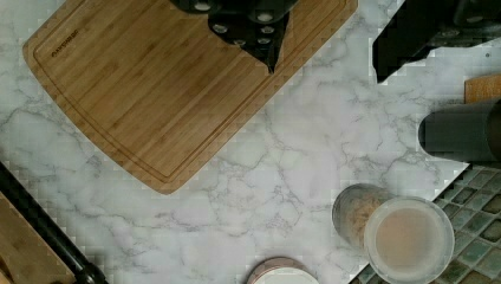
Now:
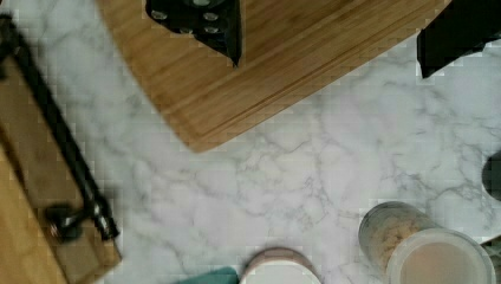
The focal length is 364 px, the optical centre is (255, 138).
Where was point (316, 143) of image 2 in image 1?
[274, 153]
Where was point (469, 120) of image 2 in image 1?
[395, 97]
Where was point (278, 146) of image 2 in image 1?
[241, 165]
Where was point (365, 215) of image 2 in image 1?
[334, 205]
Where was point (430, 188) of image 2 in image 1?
[380, 164]
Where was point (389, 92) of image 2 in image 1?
[323, 92]
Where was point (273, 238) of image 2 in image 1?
[261, 251]
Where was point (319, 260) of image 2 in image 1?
[308, 257]
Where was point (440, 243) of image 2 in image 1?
[399, 209]
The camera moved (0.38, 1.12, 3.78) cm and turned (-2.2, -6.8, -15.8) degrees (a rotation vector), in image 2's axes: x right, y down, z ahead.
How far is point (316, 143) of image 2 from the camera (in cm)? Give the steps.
In image 1: (274, 153)
Lens distortion: small
Without the rotation = (274, 153) rotated by (2.2, 6.8, 15.8) degrees = (314, 150)
Shift in y = 150 − 143 = 7 px, too small to triangulate
Depth ≈ 49.7 cm
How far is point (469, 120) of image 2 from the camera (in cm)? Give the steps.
In image 1: (395, 97)
Lens distortion: small
Without the rotation = (395, 97) rotated by (2.2, 6.8, 15.8) degrees = (456, 129)
Shift in x = 456 − 469 = -13 px
Pixels from centre = 456 − 255 = 201 px
Depth = (focal length × move right − pixels from centre × move ahead) ÷ shift = (364 × 0.38 − 201 × 3.78) ÷ (-13) = (138.32 − 759.78) ÷ (-13) = -621.46 ÷ (-13) = 47.8 cm
